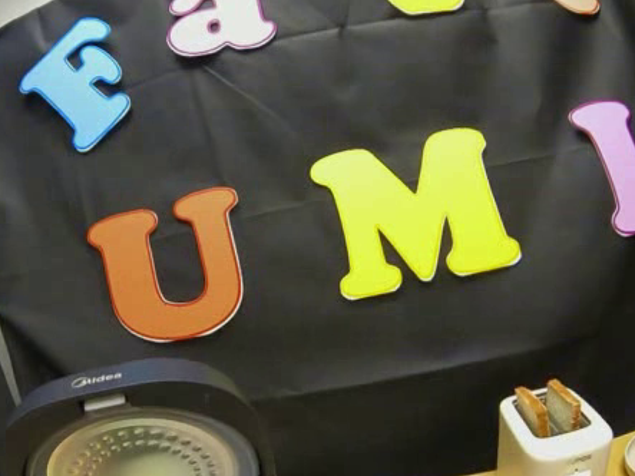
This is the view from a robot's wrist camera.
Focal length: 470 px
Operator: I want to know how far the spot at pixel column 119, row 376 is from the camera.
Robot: About 10.7in from the camera.
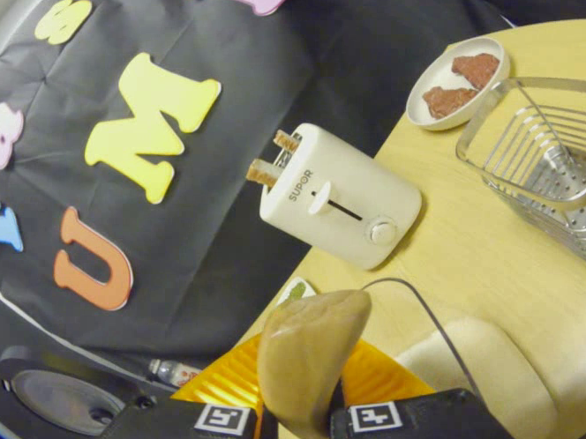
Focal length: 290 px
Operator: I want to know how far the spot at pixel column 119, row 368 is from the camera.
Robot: About 28.9in from the camera.
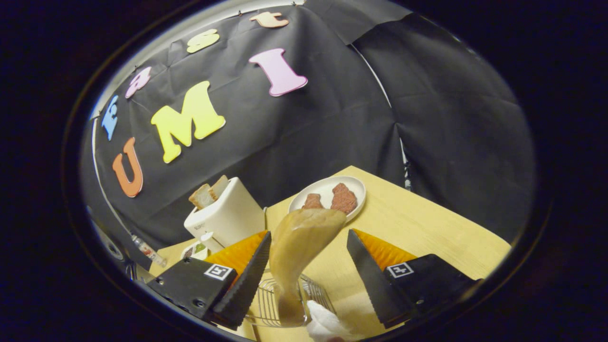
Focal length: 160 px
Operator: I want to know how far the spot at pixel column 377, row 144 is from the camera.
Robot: About 25.8in from the camera.
